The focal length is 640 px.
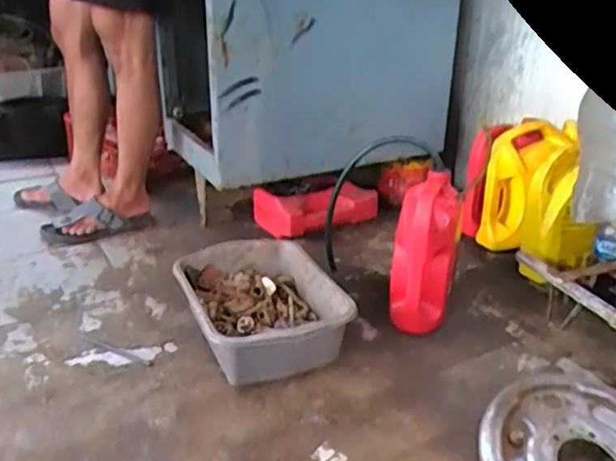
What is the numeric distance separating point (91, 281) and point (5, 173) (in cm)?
47.8

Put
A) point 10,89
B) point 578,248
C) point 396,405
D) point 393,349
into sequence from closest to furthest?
point 396,405
point 393,349
point 578,248
point 10,89

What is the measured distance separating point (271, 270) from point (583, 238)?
0.62 metres

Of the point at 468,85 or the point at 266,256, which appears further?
the point at 468,85

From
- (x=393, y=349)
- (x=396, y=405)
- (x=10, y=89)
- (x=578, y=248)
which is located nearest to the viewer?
(x=396, y=405)

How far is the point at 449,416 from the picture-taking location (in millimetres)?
1002

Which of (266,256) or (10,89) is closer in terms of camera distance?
(266,256)

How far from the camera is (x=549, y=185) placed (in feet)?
4.02

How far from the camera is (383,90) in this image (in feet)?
4.33

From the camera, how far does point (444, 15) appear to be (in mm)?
1242

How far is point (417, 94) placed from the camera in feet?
4.44

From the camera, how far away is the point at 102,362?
3.574ft

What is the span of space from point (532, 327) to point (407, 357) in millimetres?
264

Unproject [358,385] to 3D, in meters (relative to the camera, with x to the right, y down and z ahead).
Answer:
(0.083, 0.257, 1.054)

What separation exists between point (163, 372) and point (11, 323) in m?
0.30

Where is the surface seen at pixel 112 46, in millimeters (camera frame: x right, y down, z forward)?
(-334, -314, 1084)

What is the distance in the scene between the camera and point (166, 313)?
1210 millimetres

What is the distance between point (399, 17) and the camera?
3.987 feet

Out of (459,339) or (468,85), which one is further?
(468,85)

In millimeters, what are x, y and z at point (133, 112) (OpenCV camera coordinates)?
(-334, -225, 1217)

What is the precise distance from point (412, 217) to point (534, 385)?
32.7 centimetres

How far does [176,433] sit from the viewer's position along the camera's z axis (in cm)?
96.8

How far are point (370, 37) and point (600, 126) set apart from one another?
0.45 meters
